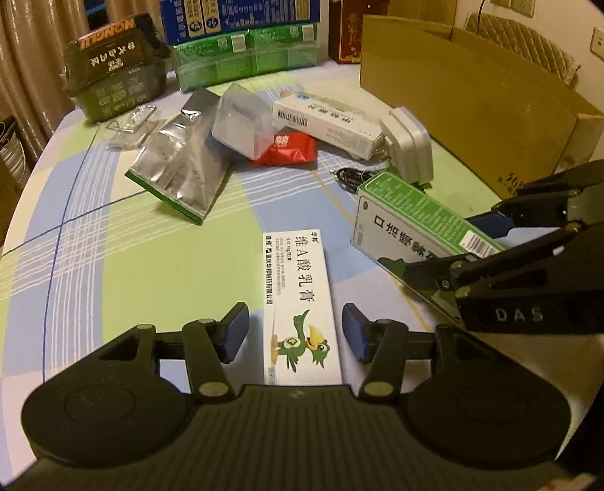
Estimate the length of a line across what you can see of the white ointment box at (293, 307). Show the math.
Actual size ≈ 3.7 cm
Endpoints: (264, 308), (332, 306)
Apparent size = sqrt((332 - 264)^2 + (308 - 306)^2) = 68 px
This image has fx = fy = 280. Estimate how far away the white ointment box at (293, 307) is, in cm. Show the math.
Depth = focal length * actual size / apparent size = 280 * 3.7 / 68 = 15.2 cm
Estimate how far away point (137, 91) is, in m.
0.380
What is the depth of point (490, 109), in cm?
20.5
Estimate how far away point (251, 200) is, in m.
0.246
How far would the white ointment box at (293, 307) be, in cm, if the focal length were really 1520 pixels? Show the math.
Depth = focal length * actual size / apparent size = 1520 * 3.7 / 68 = 82.7 cm
